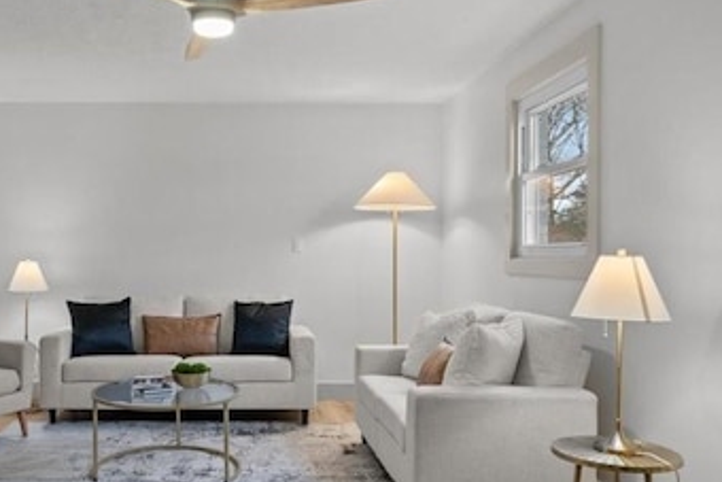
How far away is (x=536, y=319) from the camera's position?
3.64 meters

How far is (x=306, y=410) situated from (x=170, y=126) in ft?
8.59

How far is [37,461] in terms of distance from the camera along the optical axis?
382 centimetres

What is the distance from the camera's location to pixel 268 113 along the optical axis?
6069 millimetres

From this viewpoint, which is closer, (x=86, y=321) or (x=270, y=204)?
(x=86, y=321)

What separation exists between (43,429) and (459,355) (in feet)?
9.48

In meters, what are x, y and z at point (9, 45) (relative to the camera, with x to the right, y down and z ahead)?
(-2.13, -1.19, 4.14)

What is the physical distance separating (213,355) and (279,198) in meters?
1.53

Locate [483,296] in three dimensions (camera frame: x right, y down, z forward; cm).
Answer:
(82, 39, 528)

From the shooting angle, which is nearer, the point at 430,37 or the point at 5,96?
the point at 430,37

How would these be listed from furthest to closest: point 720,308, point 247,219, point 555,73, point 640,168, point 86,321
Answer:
point 247,219 → point 86,321 → point 555,73 → point 640,168 → point 720,308

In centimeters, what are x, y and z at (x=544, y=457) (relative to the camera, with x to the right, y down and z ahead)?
(75, 91, 320)

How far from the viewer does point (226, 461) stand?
3.72 meters

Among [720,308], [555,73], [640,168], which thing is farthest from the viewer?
[555,73]

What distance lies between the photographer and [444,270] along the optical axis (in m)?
6.22

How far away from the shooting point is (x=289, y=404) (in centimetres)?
498

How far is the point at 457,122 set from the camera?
19.5 ft

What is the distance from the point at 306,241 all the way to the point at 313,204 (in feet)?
1.01

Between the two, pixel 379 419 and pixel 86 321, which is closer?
pixel 379 419

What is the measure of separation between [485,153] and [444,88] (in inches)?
29.1

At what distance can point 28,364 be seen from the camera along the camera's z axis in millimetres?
4504

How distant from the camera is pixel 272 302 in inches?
227

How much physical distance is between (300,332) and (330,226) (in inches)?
47.1
